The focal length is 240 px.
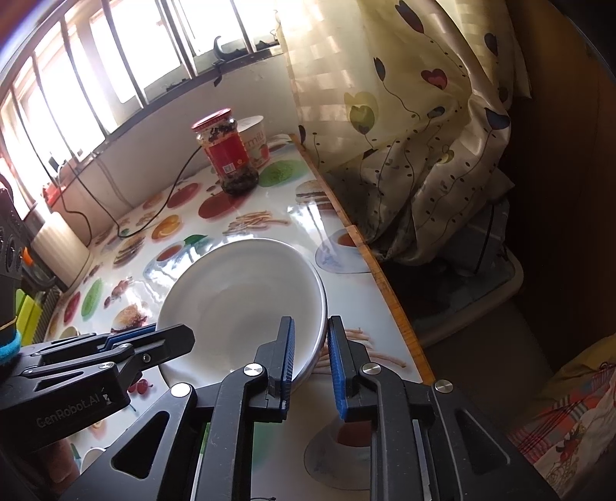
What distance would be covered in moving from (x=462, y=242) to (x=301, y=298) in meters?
0.451

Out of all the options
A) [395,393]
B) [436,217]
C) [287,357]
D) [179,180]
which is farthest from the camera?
[179,180]

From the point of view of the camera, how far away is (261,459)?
0.123 metres

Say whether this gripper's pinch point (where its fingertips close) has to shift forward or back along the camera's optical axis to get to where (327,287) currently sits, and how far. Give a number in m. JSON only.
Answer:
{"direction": "forward", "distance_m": 0.073}

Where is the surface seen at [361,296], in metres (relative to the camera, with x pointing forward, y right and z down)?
(0.188, 0.044, 0.029)

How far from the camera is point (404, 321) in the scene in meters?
0.166

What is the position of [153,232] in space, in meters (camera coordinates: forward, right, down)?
(0.381, -0.295, -0.056)

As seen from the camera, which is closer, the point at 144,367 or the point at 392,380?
the point at 392,380

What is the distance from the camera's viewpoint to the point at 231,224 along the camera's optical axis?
0.311m

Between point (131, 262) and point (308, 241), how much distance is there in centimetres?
32.7

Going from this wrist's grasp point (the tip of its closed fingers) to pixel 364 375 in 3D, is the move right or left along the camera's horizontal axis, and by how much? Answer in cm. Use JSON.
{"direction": "right", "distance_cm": 1.8}

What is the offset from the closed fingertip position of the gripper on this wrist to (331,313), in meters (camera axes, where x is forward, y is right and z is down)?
(0.056, 0.018, 0.005)

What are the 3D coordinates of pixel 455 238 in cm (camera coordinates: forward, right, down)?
(43.3, 31.5, -5.0)

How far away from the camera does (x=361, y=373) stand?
2.97 inches

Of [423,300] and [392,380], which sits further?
[423,300]

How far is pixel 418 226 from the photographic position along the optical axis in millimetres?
379

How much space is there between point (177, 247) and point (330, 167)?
318mm

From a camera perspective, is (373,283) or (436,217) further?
(436,217)

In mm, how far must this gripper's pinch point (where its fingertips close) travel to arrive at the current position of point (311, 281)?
25

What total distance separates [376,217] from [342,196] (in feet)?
0.311

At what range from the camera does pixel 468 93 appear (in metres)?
0.252

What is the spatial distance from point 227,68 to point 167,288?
473 millimetres

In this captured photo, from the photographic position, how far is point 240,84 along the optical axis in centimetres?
40.5

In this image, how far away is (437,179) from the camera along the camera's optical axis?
0.324 m

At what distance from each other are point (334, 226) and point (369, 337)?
128 millimetres

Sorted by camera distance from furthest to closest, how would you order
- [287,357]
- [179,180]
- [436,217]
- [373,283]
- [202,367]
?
[179,180] → [436,217] → [373,283] → [202,367] → [287,357]

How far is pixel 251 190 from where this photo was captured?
36.0cm
